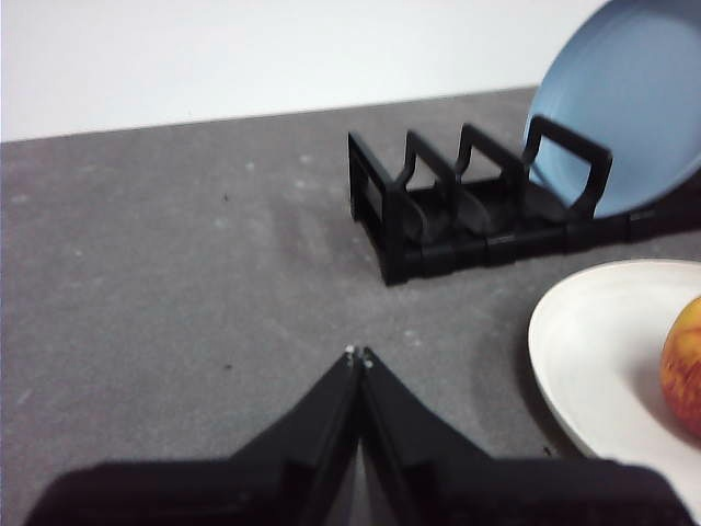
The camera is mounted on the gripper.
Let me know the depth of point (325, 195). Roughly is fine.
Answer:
Roughly 20 in
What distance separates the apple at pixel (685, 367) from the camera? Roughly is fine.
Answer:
Roughly 9 in
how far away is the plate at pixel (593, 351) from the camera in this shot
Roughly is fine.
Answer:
Roughly 12 in
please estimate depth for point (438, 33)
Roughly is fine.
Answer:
Roughly 29 in
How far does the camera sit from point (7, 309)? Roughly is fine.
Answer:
Roughly 14 in
